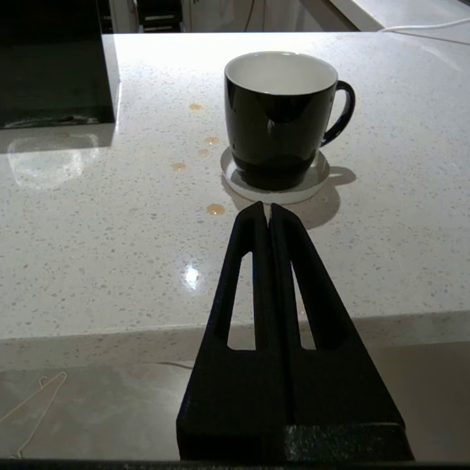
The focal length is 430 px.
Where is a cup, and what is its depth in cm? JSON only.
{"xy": [281, 117], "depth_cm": 32.5}
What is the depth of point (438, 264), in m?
0.327
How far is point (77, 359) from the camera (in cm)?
28.8
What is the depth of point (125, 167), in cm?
42.0
